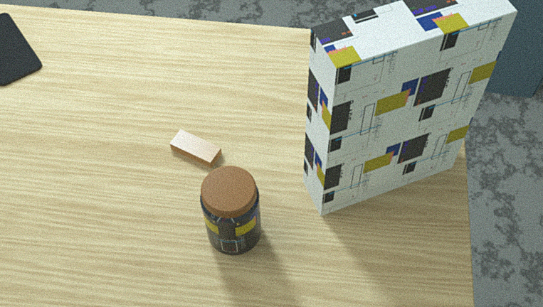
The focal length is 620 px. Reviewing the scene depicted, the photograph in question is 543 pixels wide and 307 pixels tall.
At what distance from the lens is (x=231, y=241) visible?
74.5 cm

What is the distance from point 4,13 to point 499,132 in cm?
150.0

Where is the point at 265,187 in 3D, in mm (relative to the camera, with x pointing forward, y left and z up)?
(841, 9, -46)

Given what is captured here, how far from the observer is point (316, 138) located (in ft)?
2.346

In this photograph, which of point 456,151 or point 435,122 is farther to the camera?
point 456,151

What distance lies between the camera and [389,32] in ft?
1.968

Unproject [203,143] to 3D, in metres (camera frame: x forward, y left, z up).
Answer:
(0.865, 0.094, 0.014)

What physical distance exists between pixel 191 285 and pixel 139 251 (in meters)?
0.084

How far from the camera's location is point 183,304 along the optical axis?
0.750m

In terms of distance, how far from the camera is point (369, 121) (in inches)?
26.50

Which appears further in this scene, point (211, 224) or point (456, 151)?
point (456, 151)

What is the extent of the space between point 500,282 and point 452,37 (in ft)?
4.099

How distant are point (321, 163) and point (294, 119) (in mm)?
190

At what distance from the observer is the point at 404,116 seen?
0.692m

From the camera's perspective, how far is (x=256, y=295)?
0.755m

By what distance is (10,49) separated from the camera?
38.60 inches

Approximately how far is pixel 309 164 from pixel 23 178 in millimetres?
395

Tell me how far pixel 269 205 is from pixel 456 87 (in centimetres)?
28.9

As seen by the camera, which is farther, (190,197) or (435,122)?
(190,197)

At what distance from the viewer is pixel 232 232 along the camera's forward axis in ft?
2.380

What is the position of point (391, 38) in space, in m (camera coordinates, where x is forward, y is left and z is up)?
(0.595, -0.116, 0.110)
